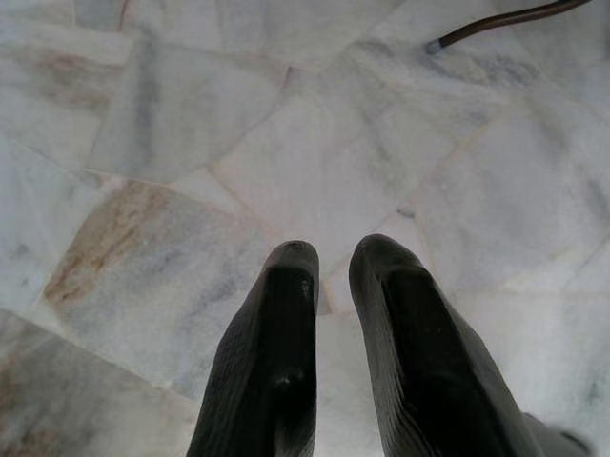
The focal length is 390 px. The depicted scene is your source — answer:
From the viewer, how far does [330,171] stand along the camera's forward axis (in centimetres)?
76.1

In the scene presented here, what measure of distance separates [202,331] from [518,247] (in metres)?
0.593

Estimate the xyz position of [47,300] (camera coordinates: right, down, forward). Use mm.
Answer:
(-471, 129, 694)

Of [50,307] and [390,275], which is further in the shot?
[50,307]

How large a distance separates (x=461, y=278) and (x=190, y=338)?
1.619 feet

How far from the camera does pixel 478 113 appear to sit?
809 mm

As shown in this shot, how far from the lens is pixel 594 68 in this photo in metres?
0.841

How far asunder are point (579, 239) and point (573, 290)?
10.2cm

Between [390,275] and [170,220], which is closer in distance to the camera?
[390,275]

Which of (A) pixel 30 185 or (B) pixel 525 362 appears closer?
(B) pixel 525 362

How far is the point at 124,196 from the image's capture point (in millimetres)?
752

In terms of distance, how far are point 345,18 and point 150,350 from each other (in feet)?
2.616

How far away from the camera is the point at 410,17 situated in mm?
867

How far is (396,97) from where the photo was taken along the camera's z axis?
81.4 centimetres

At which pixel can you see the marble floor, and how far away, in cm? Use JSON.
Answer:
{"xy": [287, 143], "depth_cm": 78.2}

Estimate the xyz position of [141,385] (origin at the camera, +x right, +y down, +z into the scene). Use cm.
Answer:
(-28.2, 26.4, 65.2)

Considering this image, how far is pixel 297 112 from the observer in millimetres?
804

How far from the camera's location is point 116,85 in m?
0.835
